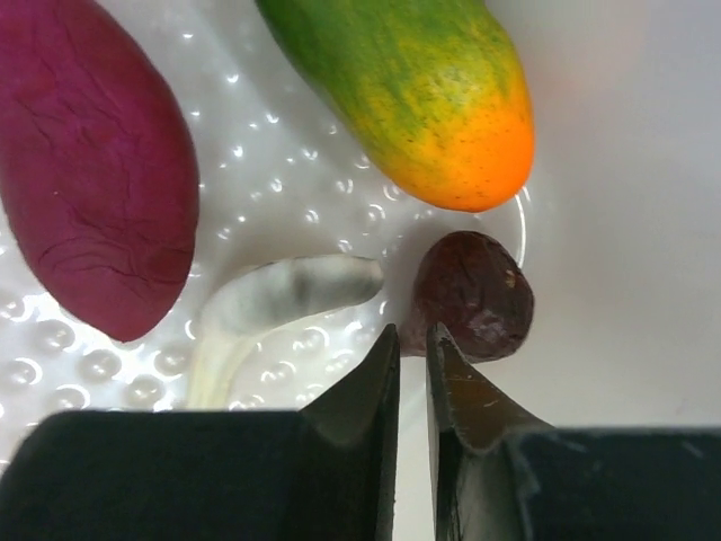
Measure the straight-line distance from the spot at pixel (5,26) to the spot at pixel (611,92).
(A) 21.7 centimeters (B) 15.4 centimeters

B

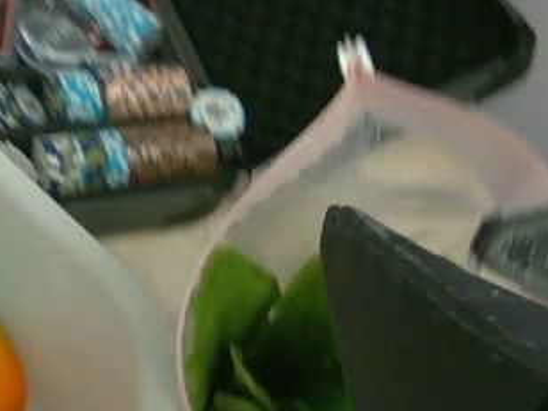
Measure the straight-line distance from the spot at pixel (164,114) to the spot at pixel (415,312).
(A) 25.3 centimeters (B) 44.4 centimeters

B

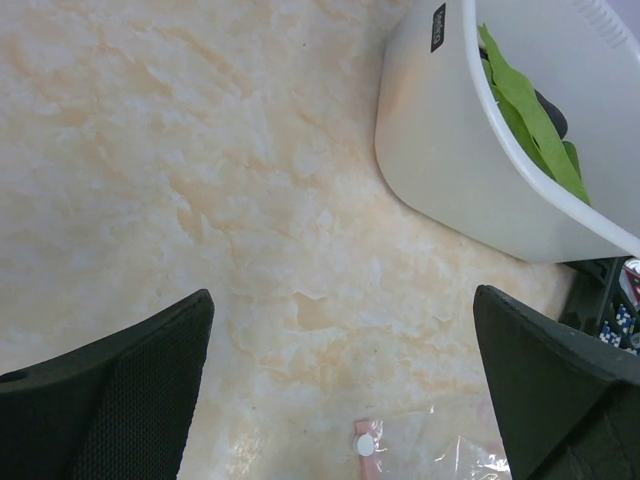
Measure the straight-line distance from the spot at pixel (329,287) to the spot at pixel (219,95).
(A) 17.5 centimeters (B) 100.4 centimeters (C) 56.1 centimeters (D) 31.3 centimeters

A

